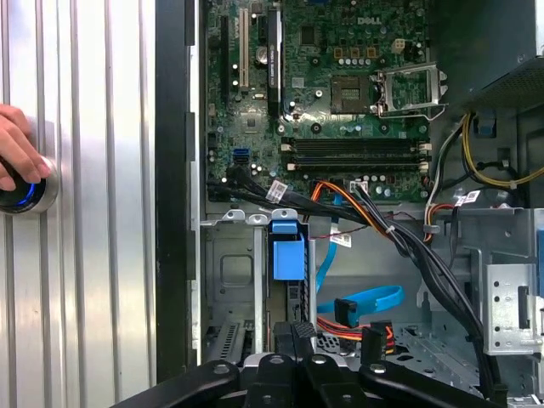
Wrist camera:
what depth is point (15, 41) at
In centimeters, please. approx. 38.9cm
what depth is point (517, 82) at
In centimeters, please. approx. 27.6cm
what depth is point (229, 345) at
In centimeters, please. approx. 30.6cm
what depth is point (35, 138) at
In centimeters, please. approx. 38.3cm
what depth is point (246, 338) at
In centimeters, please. approx. 32.7cm
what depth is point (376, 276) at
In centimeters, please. approx. 38.5cm
